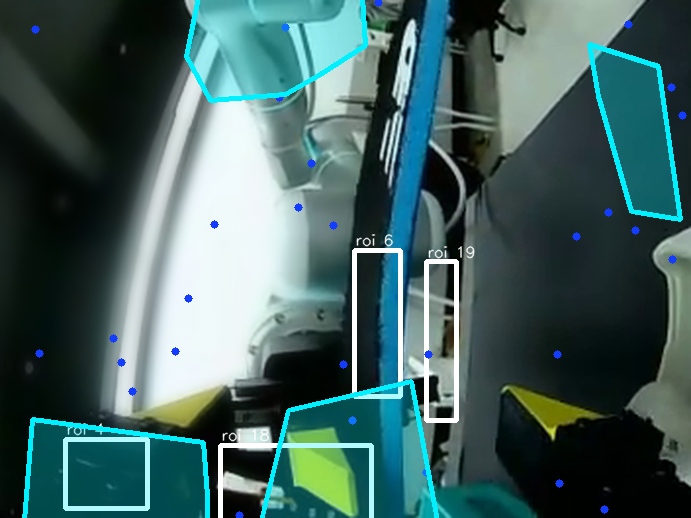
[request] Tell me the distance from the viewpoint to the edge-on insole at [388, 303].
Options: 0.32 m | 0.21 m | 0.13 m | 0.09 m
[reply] 0.09 m
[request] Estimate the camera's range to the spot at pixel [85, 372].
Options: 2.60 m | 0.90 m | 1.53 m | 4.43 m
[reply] 2.60 m
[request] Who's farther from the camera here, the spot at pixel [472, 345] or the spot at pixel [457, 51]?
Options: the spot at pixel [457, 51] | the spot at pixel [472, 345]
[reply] the spot at pixel [457, 51]
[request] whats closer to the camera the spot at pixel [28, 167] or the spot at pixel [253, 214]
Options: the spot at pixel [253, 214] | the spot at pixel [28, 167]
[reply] the spot at pixel [28, 167]
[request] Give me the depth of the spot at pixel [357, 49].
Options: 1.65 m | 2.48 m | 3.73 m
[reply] 3.73 m
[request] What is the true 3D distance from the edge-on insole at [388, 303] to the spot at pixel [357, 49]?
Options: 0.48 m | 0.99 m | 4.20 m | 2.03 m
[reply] 4.20 m
